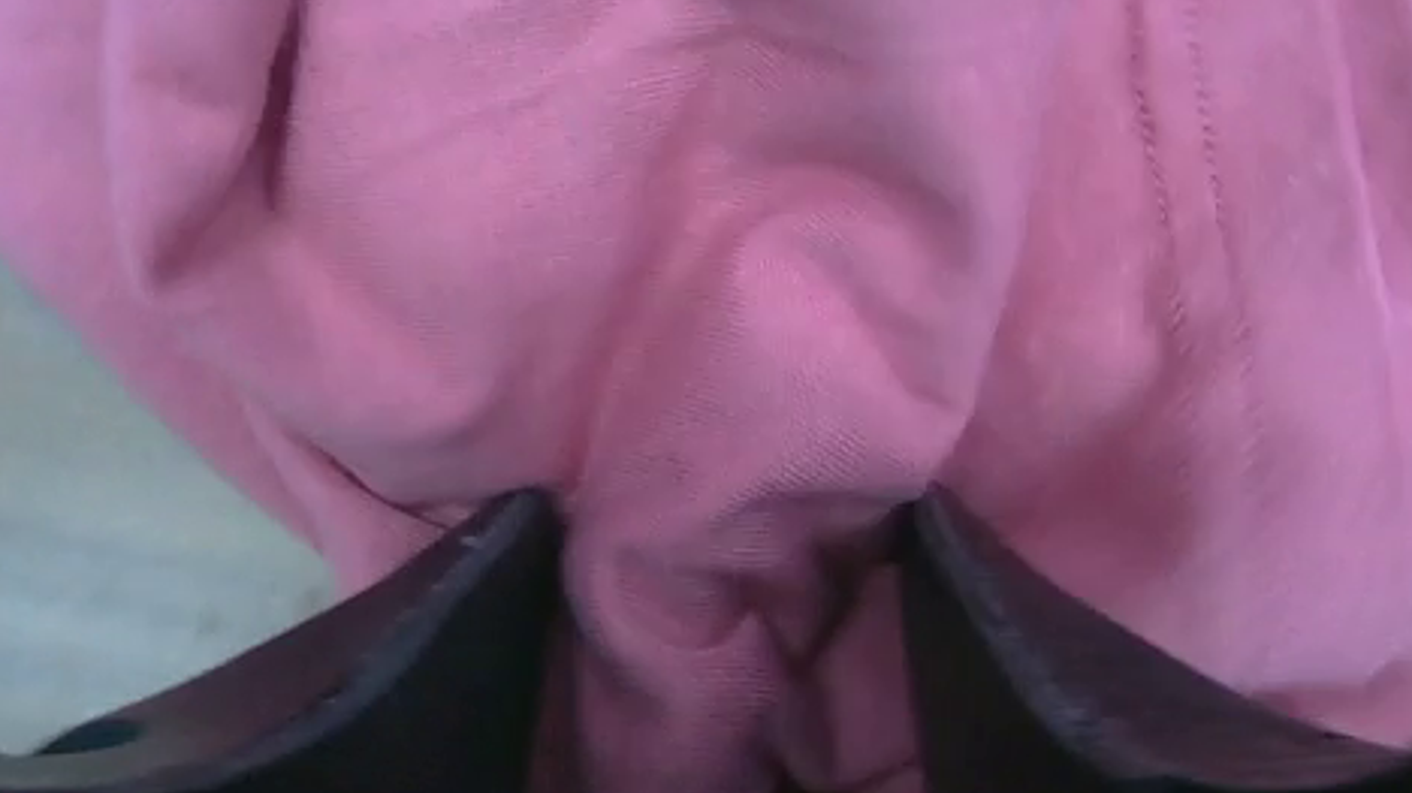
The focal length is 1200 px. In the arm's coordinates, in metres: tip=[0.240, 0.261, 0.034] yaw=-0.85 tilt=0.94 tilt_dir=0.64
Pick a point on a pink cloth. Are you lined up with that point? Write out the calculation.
Pink cloth: pixel (728, 538)
Spot straight below the gripper: (721, 517)
Gap right in the image ≈ -0.001 m
Gap up in the image ≈ -0.001 m
Image right, in the arm's axes = (cos(yaw), sin(yaw)) = (cos(-0.85), sin(-0.85)) = (0.660, -0.751)
Image up, in the arm's axes = (-sin(yaw), cos(yaw)) = (0.751, 0.660)
Move = gap right × image right + gap up × image up = -0.001 × (0.660, -0.751) + (-0.001) × (0.751, 0.660) = (-0.001, 0.000) m
Target = tip + move = (0.240, 0.261) + (-0.001, 0.000) = (0.239, 0.261) m
Length of the move = √((-0.001)² + 0.000²) = 0.001 m
Lined up (within 0.02 m)? 0.001 < 0.02, so yes
